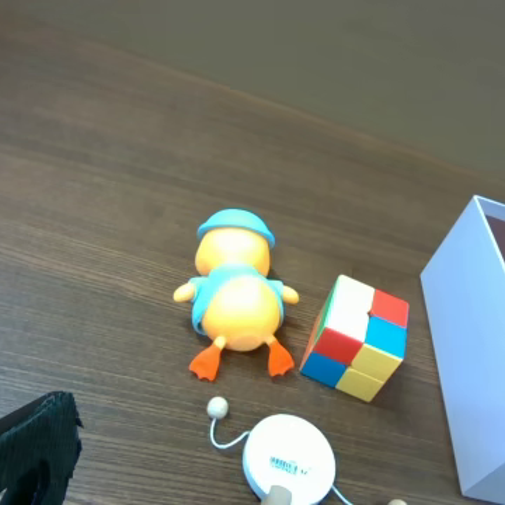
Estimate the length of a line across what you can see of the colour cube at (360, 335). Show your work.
Real span ~ 6.7 cm
Endpoints: (338, 388), (380, 290)
Span in pixels = sqrt((380 - 338)**2 + (388 - 290)**2) = 107 px
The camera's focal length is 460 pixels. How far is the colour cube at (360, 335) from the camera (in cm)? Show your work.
Distance = focal length * real span / span in pixels = 460 * 6.7 / 107 = 28.8 cm
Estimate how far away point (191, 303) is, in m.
0.308
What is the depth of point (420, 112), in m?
0.594
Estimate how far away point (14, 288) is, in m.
0.274
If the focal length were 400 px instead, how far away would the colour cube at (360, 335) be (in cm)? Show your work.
Distance = focal length * real span / span in pixels = 400 * 6.7 / 107 = 25.0 cm
